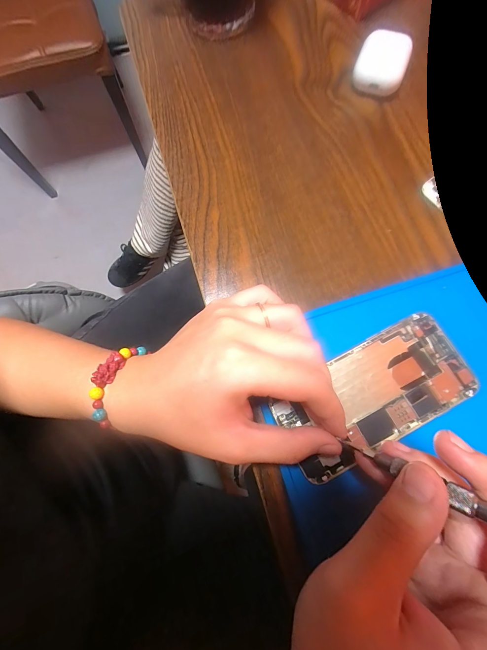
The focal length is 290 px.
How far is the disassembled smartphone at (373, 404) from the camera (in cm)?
20.3
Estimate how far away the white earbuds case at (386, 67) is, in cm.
26.7
